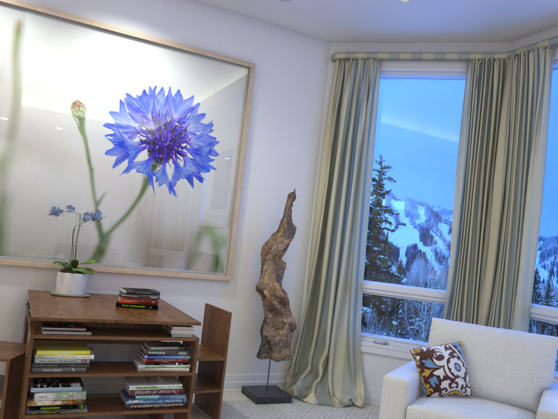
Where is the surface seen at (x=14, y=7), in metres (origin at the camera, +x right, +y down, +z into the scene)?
(-1.46, -1.12, 3.07)

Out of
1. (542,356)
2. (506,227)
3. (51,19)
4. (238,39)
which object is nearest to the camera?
(542,356)

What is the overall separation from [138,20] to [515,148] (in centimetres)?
246

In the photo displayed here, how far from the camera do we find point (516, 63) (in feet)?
11.3

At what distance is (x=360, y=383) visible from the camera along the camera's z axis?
3624 mm

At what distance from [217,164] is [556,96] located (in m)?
2.15

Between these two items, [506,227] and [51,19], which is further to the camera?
[506,227]

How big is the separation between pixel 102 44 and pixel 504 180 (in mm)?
2601

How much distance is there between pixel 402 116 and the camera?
3.84 metres

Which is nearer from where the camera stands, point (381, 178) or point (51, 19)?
point (51, 19)

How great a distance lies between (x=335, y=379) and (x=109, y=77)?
241cm

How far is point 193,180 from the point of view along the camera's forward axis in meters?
3.50

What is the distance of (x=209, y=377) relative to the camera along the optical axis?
10.1 feet

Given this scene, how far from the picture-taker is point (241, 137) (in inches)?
144

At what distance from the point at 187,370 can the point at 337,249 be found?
4.96 feet

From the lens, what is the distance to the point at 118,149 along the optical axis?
330 centimetres

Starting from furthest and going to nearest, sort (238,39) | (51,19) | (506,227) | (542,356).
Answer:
(238,39) → (506,227) → (51,19) → (542,356)

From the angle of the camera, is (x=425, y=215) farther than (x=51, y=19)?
Yes

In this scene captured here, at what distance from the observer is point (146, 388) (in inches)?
97.7

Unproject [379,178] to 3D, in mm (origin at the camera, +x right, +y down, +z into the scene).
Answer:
(712, -216, 3849)

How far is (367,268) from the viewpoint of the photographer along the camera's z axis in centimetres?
382

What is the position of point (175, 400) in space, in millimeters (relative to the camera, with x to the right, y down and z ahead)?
(-490, 907, 2532)

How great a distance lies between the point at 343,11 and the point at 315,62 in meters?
0.53
